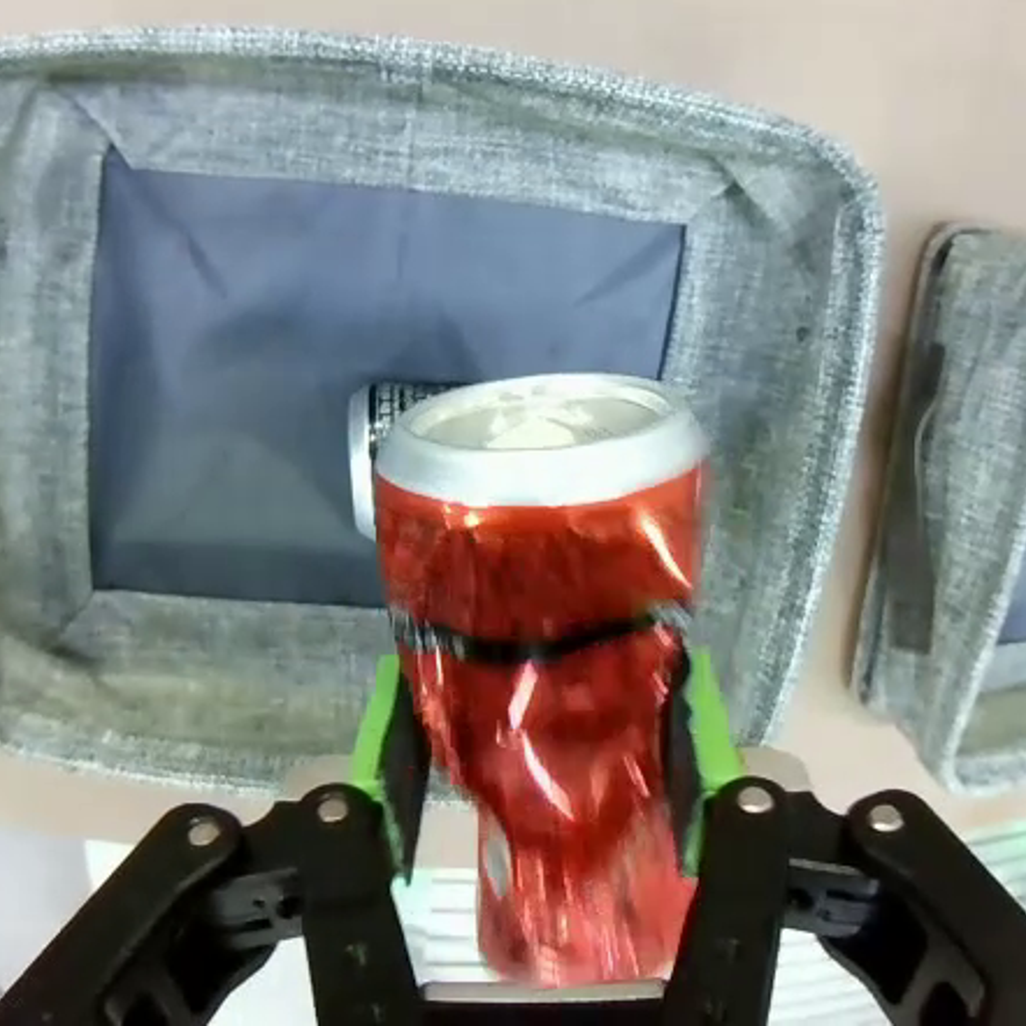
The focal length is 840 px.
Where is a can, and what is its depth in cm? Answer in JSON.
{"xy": [539, 586], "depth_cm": 11.6}
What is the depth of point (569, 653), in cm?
11.9
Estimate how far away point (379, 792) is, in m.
0.111
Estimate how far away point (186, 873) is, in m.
0.091
